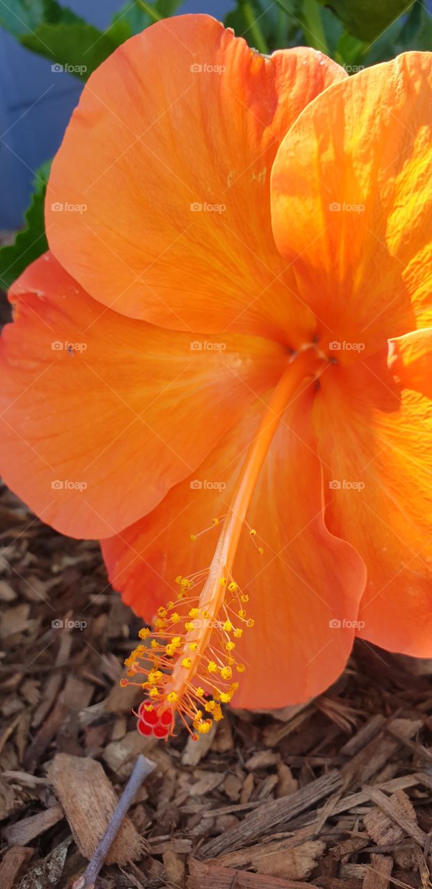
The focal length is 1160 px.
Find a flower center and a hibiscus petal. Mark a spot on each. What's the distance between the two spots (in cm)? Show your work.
Flower center: pixel (218, 602), depth: about 22.6 cm
Hibiscus petal: pixel (183, 180), depth: about 22.9 cm
Gap in the image plane: about 8.3 cm
Depth gap = 22.9 - 22.6 = 0.3 cm
Straight-line distance = sqrt(gap in the image plane^2 + depth gap^2) = sqrt(8.3^2 + 0.3^2) = 8.3 cm
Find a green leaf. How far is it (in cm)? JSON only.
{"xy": [70, 46], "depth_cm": 28.7}
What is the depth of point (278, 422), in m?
0.244
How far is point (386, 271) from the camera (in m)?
0.222
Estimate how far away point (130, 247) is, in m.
0.233
